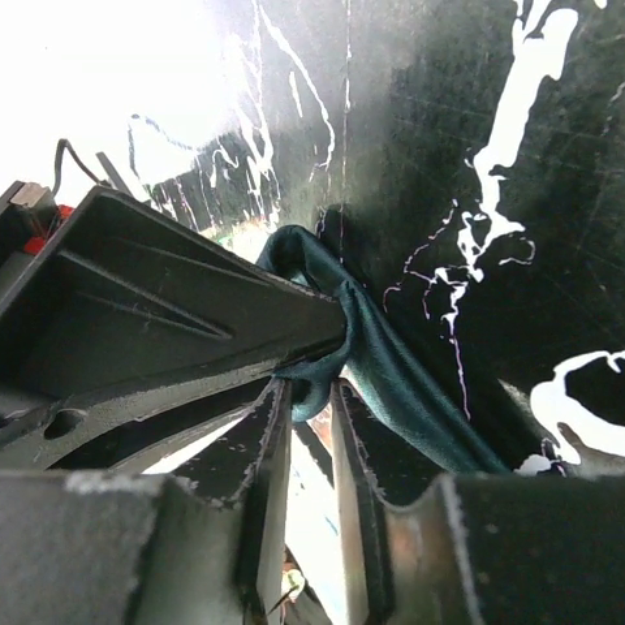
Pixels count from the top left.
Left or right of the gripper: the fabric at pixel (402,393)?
Right
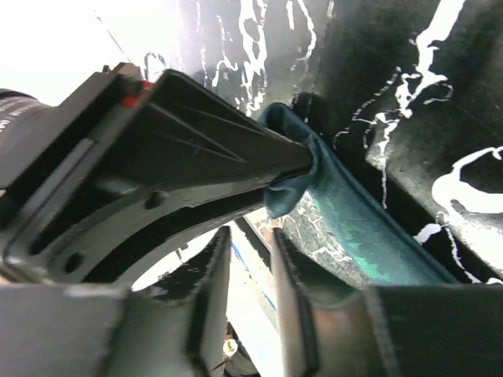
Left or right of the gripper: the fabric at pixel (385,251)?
Right
